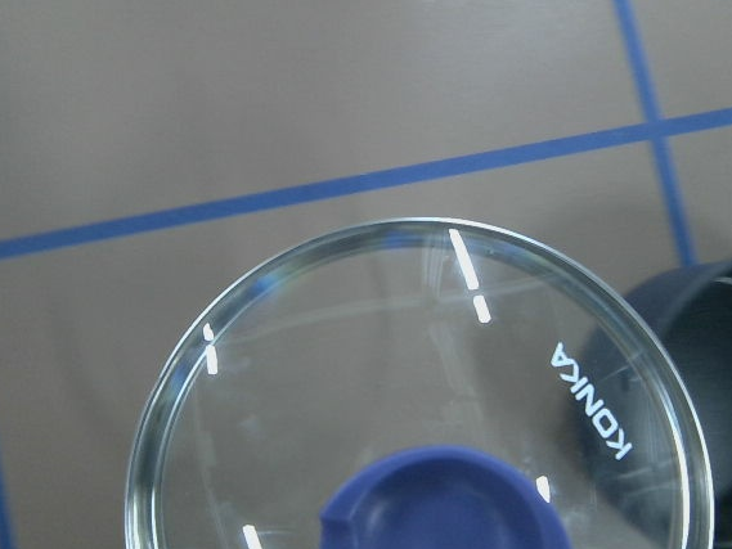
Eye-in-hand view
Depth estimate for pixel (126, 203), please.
roughly 33.5 cm
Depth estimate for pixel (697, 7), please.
roughly 34.3 cm
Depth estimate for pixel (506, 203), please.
roughly 33.7 cm
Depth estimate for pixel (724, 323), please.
roughly 32.9 cm
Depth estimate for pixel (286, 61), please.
roughly 33.9 cm
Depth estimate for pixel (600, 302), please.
roughly 20.3 cm
